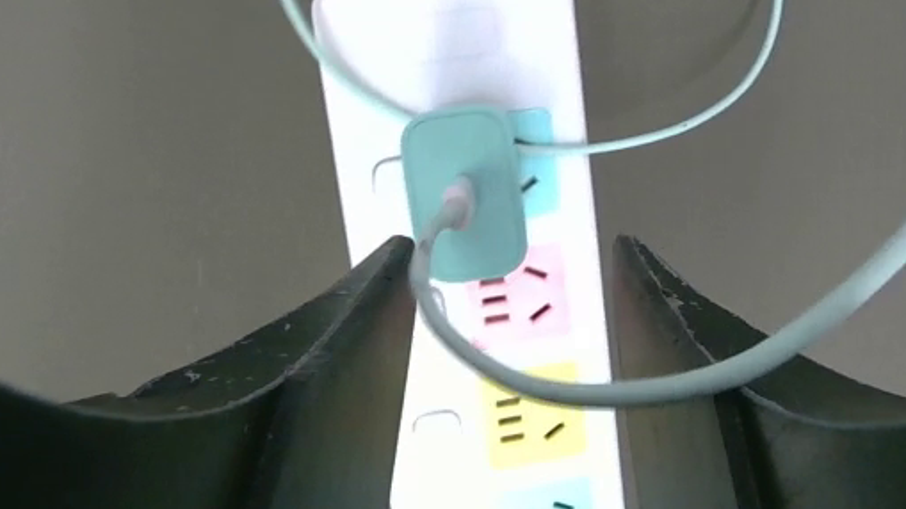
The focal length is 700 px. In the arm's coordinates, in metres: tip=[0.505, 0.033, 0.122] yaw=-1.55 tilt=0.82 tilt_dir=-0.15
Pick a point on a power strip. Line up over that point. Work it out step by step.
Power strip: pixel (506, 479)
Where the gripper would land: (486, 215)
Offset right in the picture ~ 0.011 m
Offset up in the picture ~ -0.093 m
Picture right, in the arm's axes = (cos(yaw), sin(yaw)) = (cos(-1.55), sin(-1.55)) = (0.021, -1.000)
Picture up, in the arm's axes = (-sin(yaw), cos(yaw)) = (1.000, 0.021)
Move = offset right * picture right + offset up * picture up = 0.011 * (0.021, -1.000) + (-0.093) * (1.000, 0.021) = (-0.093, -0.013) m
Goal = tip + move = (0.505, 0.033) + (-0.093, -0.013) = (0.412, 0.020) m
Distance to move = sqrt((-0.093)**2 + (-0.013)**2) = 0.094 m
Lined up before moving (within 0.02 m)? 0.094 >= 0.02, so no
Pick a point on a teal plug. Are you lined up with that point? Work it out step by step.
Teal plug: pixel (467, 141)
Where the gripper would land: (486, 215)
Offset right in the picture ~ -0.006 m
Offset up in the picture ~ 0.021 m
Picture right, in the arm's axes = (cos(yaw), sin(yaw)) = (cos(-1.55), sin(-1.55)) = (0.021, -1.000)
Picture up, in the arm's axes = (-sin(yaw), cos(yaw)) = (1.000, 0.021)
Move = offset right * picture right + offset up * picture up = -0.006 * (0.021, -1.000) + 0.021 * (1.000, 0.021) = (0.021, 0.006) m
Goal = tip + move = (0.505, 0.033) + (0.021, 0.006) = (0.526, 0.039) m
Distance to move = sqrt(0.021**2 + 0.006**2) = 0.022 m
Lined up (within 0.02 m)? 0.022 >= 0.02, so no
